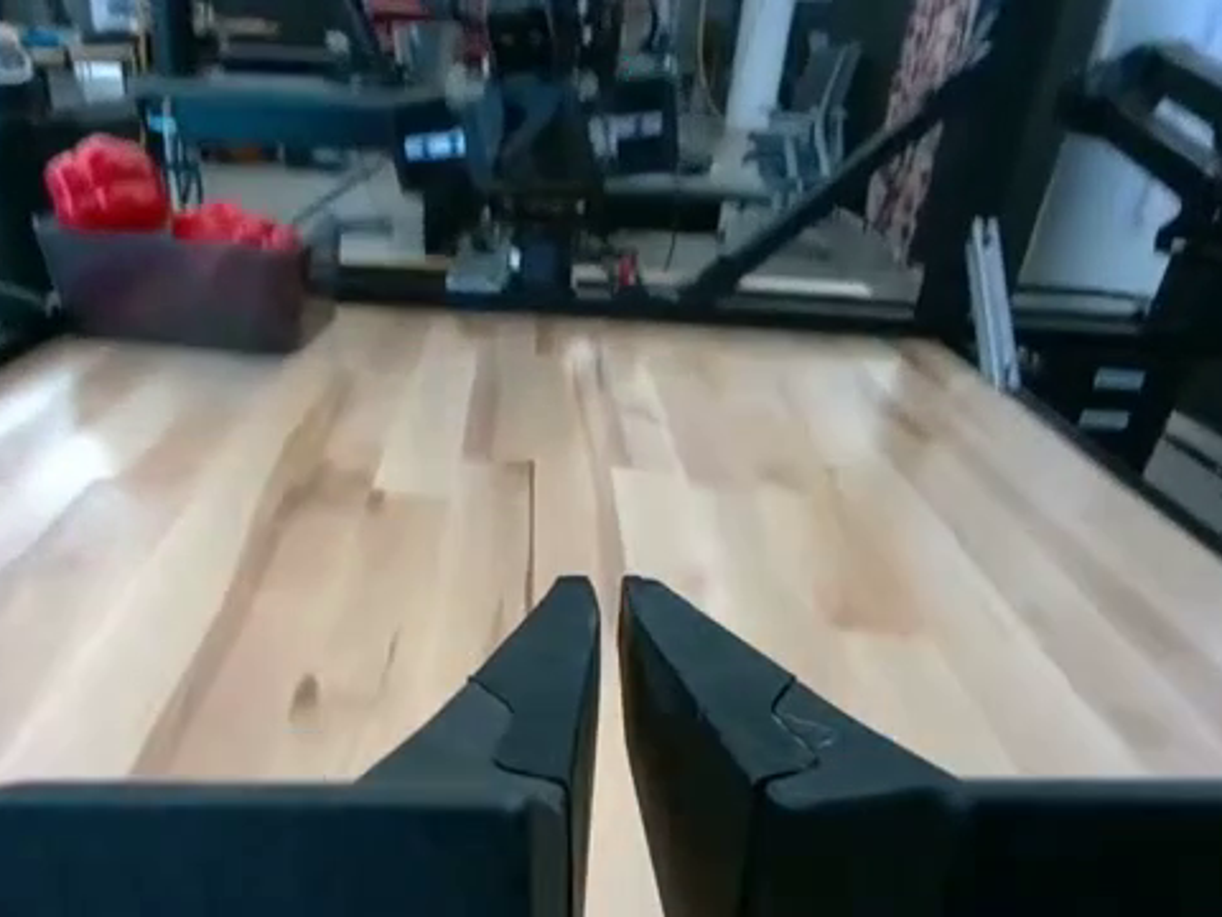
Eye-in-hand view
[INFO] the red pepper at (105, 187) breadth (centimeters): 7.7
